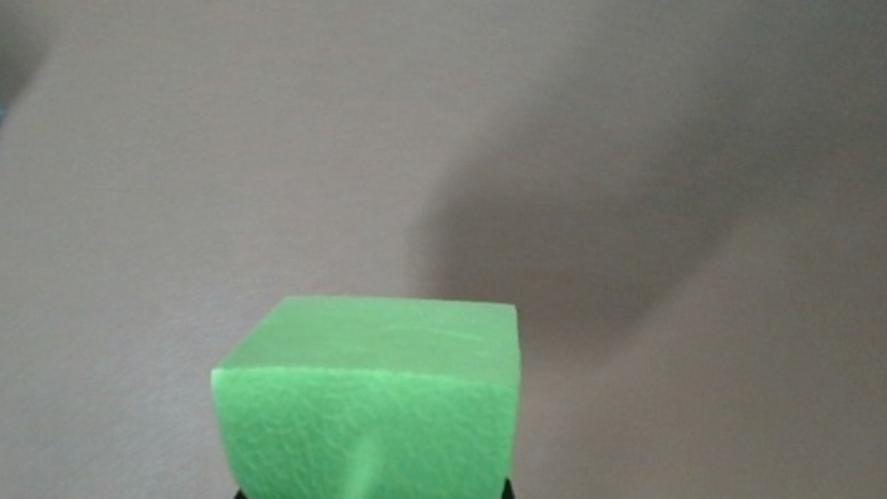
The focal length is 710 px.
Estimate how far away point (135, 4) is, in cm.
24.7
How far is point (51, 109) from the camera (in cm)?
25.7
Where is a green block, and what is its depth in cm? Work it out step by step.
Location: (369, 407)
Opposite edges: (235, 472), (503, 486)
Size in the image = sqrt((503 - 235)^2 + (486 - 472)^2) = 268 px
True size: about 5.2 cm
Distance = focal length * true size / size in the image = 710 * 5.2 / 268 = 13.8 cm
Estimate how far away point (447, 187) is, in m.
0.247
